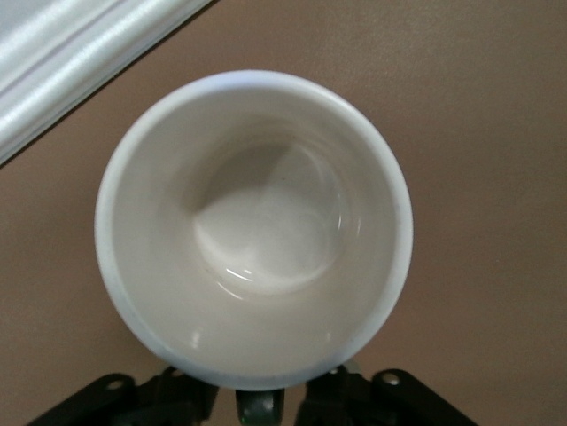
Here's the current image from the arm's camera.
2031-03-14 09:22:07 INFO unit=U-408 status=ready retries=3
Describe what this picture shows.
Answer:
A round, pale vessel is viewed from above on a brown surface, with dark gripper parts at the bottom edge and a shiny silvery-white object in the top-left corner.
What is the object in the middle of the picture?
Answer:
It is a white cup or mug seen from above.
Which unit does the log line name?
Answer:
The log line names unit U-408.
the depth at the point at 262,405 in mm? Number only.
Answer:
108
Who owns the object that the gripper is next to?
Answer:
Can't tell from the photo.
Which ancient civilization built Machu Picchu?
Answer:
The Inca
